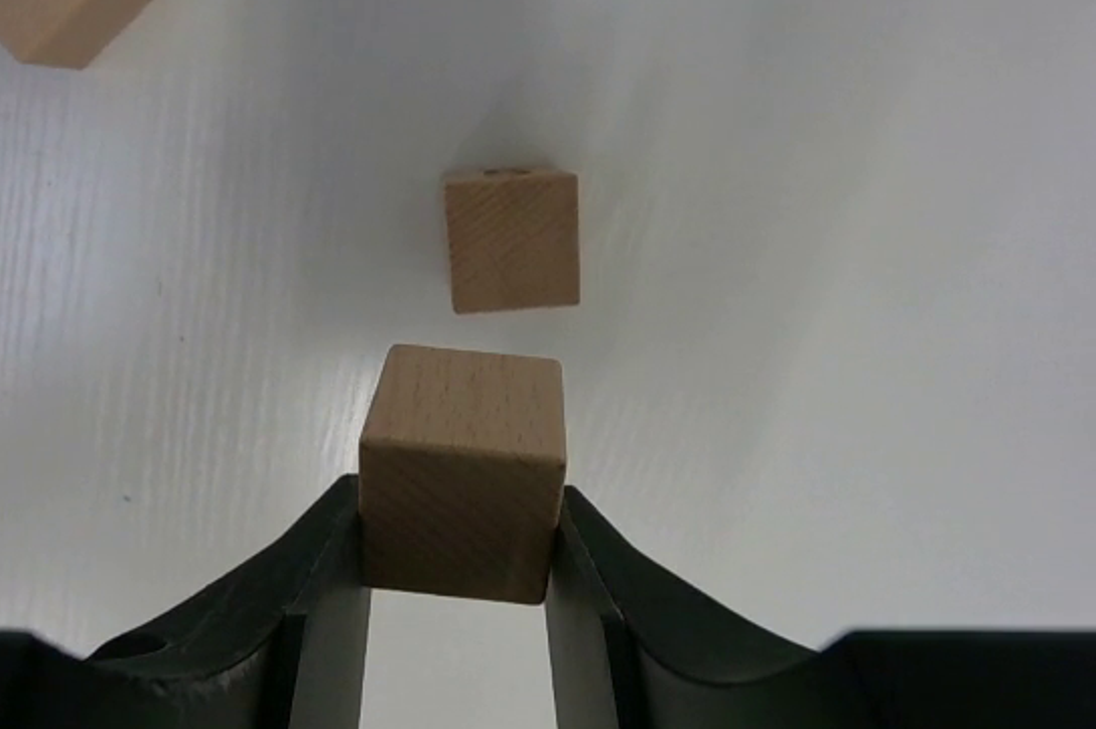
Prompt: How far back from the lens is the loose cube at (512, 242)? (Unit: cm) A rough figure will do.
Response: 18 centimetres.

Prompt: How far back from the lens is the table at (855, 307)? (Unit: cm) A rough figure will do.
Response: 22 centimetres.

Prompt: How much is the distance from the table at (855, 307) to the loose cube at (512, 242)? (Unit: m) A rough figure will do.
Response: 0.11 metres.

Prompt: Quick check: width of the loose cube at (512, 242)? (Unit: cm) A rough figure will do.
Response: 3 centimetres.

